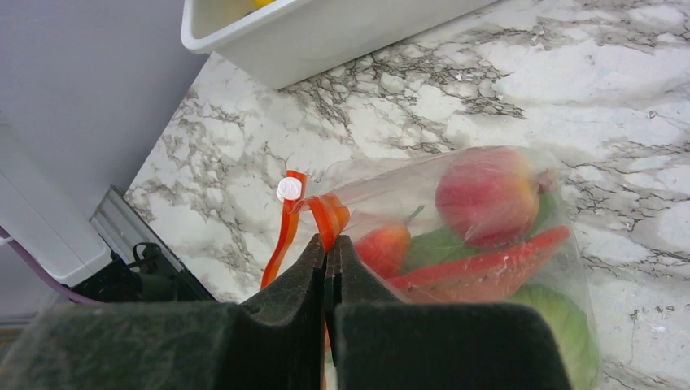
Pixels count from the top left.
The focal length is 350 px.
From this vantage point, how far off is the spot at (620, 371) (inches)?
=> 10.8 inches
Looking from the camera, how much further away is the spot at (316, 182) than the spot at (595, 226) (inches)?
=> 5.9 inches
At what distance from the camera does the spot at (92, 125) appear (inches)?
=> 23.4 inches
